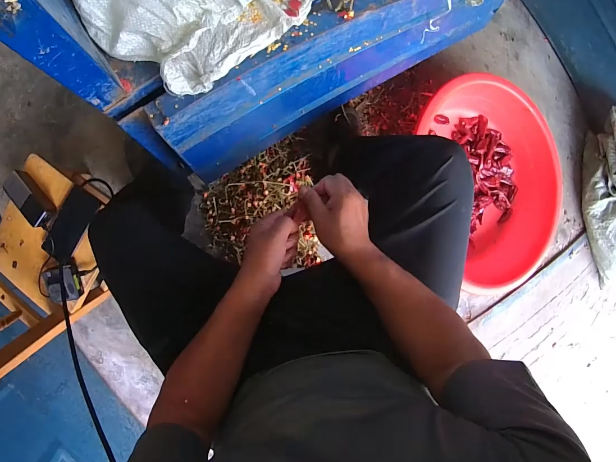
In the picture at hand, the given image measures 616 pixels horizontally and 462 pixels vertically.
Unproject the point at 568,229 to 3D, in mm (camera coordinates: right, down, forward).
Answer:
(1222, 10, 1265)

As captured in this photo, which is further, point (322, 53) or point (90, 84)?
point (322, 53)

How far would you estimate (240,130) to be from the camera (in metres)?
0.518

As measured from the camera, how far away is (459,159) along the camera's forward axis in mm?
495

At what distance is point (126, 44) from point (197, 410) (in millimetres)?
432

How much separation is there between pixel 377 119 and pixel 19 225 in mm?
1005

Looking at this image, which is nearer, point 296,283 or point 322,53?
point 322,53

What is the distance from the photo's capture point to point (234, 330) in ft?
1.381

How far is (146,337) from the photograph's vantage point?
1.429 ft

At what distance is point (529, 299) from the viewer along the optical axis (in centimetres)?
119.7

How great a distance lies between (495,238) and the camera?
113.1 cm

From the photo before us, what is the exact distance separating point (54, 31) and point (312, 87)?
16.96 inches

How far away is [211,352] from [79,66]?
357mm

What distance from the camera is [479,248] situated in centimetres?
112.6

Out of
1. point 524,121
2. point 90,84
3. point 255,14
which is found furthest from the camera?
point 524,121

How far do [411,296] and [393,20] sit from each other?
415 mm

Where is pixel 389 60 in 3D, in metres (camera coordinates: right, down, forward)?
(0.174, -0.336, 0.620)

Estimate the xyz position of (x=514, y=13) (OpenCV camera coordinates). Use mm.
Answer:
(1000, -961, 1136)

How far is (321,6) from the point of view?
39.1 centimetres

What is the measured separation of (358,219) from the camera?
0.483 metres

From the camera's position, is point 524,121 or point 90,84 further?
point 524,121

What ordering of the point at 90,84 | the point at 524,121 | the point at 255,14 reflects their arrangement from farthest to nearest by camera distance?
1. the point at 524,121
2. the point at 255,14
3. the point at 90,84

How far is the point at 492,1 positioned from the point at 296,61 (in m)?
0.592
